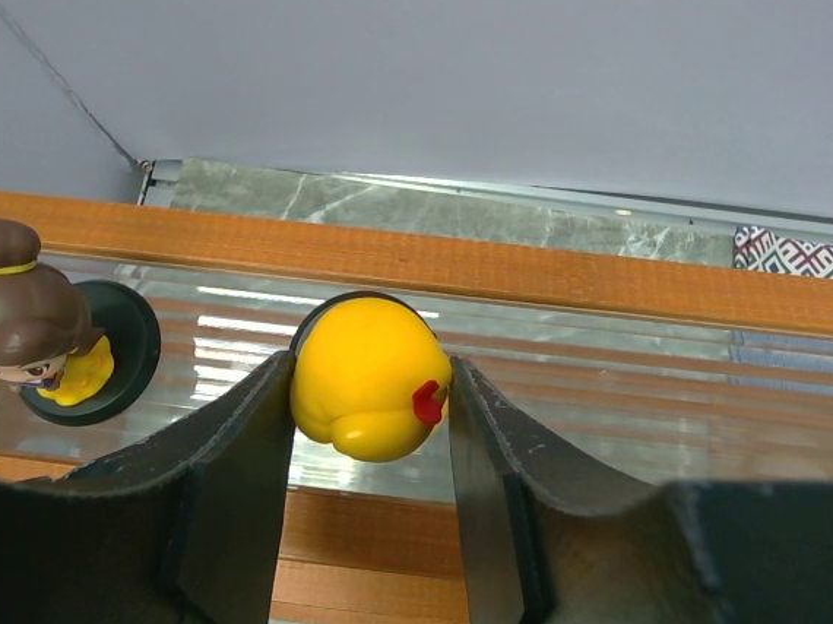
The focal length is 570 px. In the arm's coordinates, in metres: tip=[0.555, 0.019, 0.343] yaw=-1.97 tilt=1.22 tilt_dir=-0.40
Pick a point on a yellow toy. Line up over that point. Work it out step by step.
Yellow toy: at (364, 392)
Spot straight below the gripper: (375, 368)
Error right in the image ≈ -0.002 m
Error up in the image ≈ -0.012 m
Image right, in the arm's axes = (cos(yaw), sin(yaw)) = (cos(-1.97), sin(-1.97)) = (-0.389, -0.921)
Image up, in the arm's axes = (-sin(yaw), cos(yaw)) = (0.921, -0.389)
Move = error right × image right + error up × image up = -0.002 × (-0.389, -0.921) + (-0.012) × (0.921, -0.389) = (-0.010, 0.007) m
New position = tip + move = (0.555, 0.019) + (-0.010, 0.007) = (0.545, 0.026) m
Length of the move = √((-0.010)² + 0.007²) = 0.012 m
Lined up to begin with (within 0.02 m)? 0.012 < 0.02, so yes
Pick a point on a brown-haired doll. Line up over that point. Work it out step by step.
Brown-haired doll: at (13, 326)
Spot straight below the gripper: (375, 368)
Error right in the image ≈ -0.083 m
Error up in the image ≈ 0.003 m
Image right, in the arm's axes = (cos(yaw), sin(yaw)) = (cos(-1.97), sin(-1.97)) = (-0.389, -0.921)
Image up, in the arm's axes = (-sin(yaw), cos(yaw)) = (0.921, -0.389)
Move = error right × image right + error up × image up = -0.083 × (-0.389, -0.921) + 0.003 × (0.921, -0.389) = (0.035, 0.075) m
New position = tip + move = (0.555, 0.019) + (0.035, 0.075) = (0.590, 0.094) m
Length of the move = √(0.035² + 0.075²) = 0.083 m
Lined up to begin with (within 0.02 m)? 0.083 ≥ 0.02, so no
